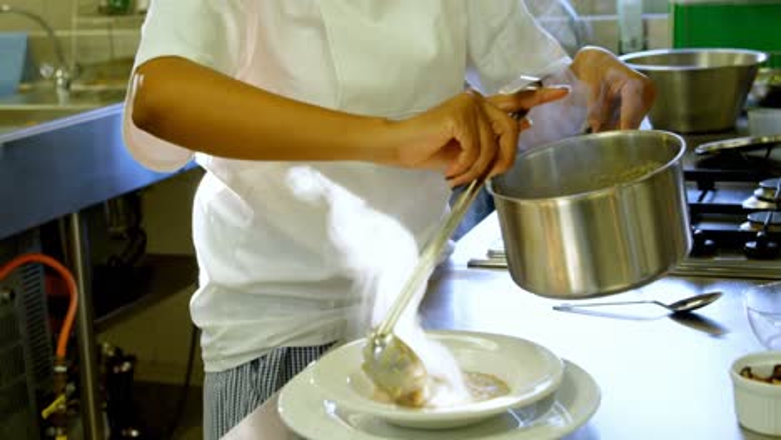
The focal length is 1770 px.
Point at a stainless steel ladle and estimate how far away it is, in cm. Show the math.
Location: (382, 337)
Edge pixels: (382, 389), (478, 179)
Size in pixels = √((478 − 382)² + (389 − 179)²) = 231 px
Real size ≈ 21.9 cm
Distance = focal length × real size ÷ size in pixels = 1770 × 21.9 ÷ 231 = 167.8 cm
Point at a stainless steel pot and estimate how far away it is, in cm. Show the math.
Location: (594, 214)
Edge pixels: (504, 244), (683, 184)
Size in pixels = √((683 − 504)² + (244 − 184)²) = 189 px
Real size ≈ 19.1 cm
Distance = focal length × real size ÷ size in pixels = 1770 × 19.1 ÷ 189 = 178.9 cm
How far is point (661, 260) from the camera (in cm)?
179.8
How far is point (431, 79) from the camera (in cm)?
212.4
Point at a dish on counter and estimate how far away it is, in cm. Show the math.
Location: (471, 355)
Edge pixels: (314, 385), (561, 372)
Size in pixels = √((561 − 314)² + (385 − 372)²) = 247 px
Real size ≈ 24.0 cm
Distance = focal length × real size ÷ size in pixels = 1770 × 24.0 ÷ 247 = 172.0 cm
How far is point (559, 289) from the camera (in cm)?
181.0
